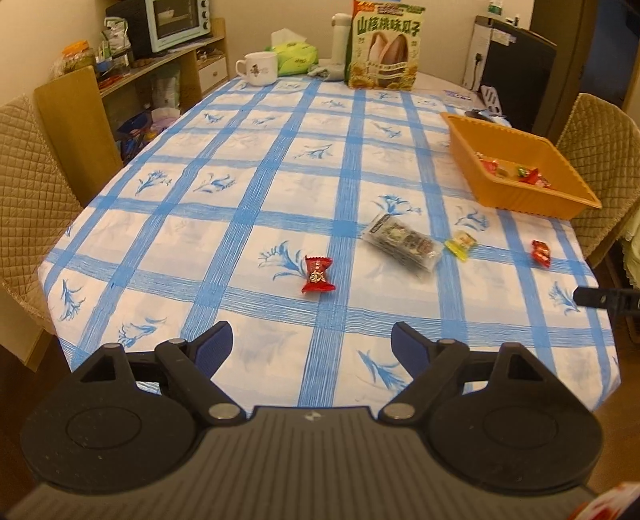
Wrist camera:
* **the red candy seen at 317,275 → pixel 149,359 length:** 206 millimetres
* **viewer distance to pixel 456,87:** 817 millimetres
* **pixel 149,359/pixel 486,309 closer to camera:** pixel 149,359
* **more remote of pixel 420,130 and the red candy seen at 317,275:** pixel 420,130
